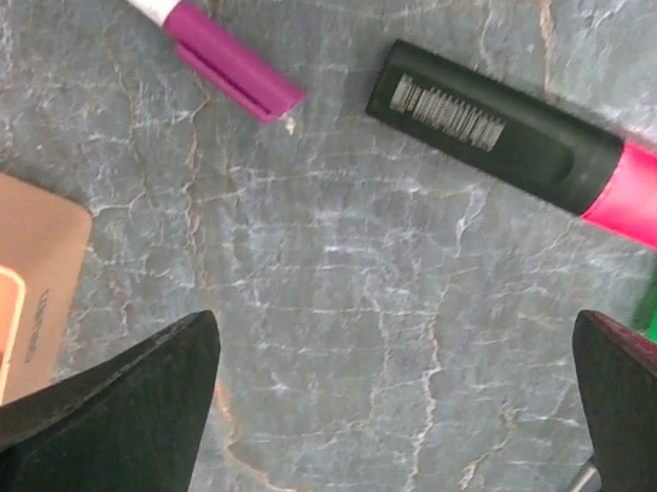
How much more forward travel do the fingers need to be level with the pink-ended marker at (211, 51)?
7.0 cm

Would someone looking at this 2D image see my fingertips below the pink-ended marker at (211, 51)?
yes

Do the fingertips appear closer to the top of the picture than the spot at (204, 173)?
no

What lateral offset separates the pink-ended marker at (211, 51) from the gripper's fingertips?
left: 5.1 cm

